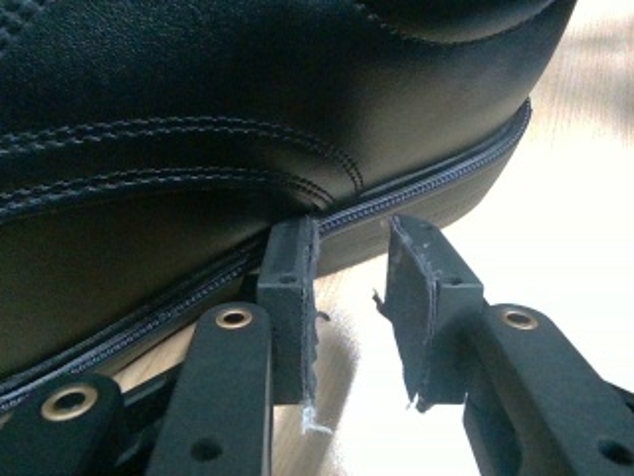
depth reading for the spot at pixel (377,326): 0.155 m.
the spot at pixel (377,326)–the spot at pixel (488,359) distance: 0.089 m.
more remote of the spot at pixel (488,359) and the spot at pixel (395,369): The spot at pixel (395,369).
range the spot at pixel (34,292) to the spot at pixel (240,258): 0.042 m.
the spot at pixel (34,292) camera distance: 0.078 m.
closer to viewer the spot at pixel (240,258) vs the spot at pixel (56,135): The spot at pixel (56,135).
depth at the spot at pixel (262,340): 0.066 m.
